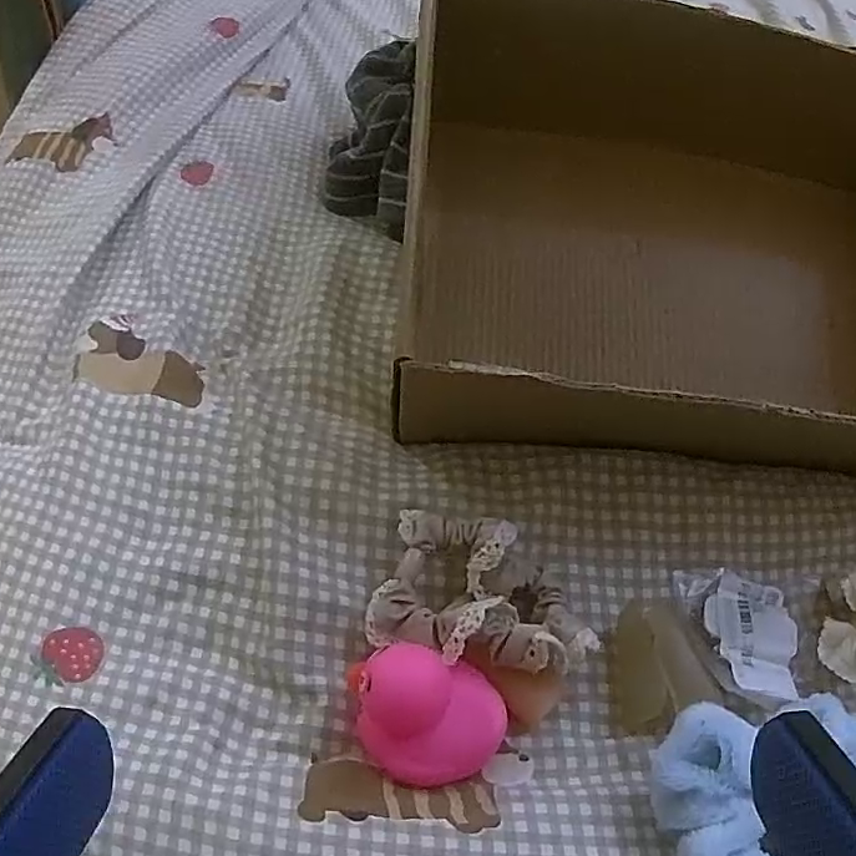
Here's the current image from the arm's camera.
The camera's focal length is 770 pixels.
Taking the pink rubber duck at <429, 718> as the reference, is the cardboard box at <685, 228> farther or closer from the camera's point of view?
farther
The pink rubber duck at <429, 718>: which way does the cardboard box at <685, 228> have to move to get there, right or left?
left
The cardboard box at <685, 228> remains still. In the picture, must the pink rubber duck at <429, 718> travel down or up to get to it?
up
